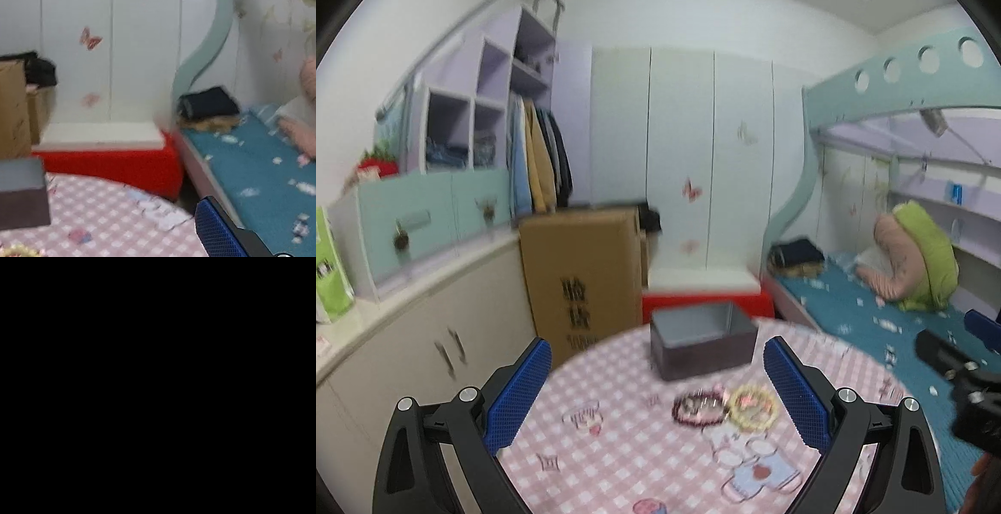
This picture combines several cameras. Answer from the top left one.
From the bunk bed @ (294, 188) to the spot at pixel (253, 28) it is 1.1 m.
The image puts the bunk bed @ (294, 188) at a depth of 1.1 m.
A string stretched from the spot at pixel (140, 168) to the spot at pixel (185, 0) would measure 1.0 m.
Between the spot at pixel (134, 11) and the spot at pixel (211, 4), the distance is 0.5 m.
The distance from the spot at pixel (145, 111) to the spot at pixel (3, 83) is 1.0 m.
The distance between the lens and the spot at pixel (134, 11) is 1.5 m.
